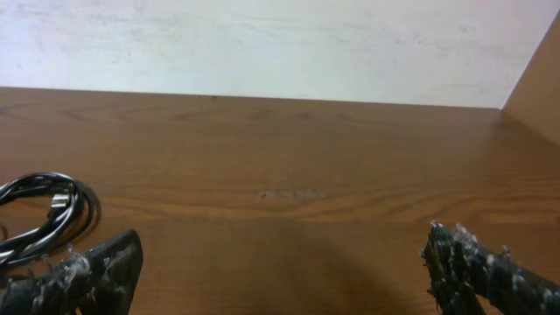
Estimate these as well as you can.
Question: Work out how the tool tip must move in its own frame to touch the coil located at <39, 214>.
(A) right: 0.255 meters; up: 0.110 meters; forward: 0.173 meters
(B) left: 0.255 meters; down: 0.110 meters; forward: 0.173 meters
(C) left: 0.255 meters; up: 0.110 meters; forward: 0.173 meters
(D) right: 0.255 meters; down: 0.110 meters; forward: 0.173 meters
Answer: B

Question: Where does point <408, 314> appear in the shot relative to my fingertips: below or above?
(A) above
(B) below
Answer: B

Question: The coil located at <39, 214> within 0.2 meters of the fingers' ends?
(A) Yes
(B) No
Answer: B

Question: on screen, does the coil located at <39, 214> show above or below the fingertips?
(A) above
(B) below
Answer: A

